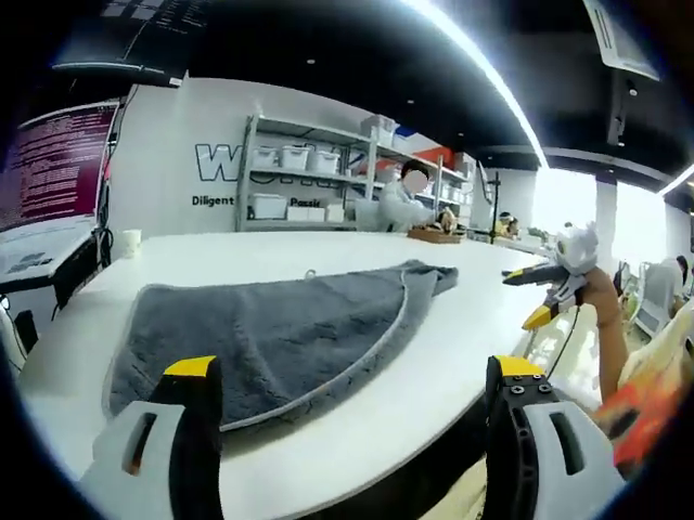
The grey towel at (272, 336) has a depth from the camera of 0.25 meters.
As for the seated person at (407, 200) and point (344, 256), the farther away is the seated person at (407, 200).
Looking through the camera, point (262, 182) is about 2.54 meters away.
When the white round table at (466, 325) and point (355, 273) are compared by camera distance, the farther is point (355, 273).
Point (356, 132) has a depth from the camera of 3.12 meters.
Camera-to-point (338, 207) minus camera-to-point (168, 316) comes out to 2.64 meters.
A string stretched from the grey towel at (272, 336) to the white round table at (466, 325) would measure 0.30 meters.
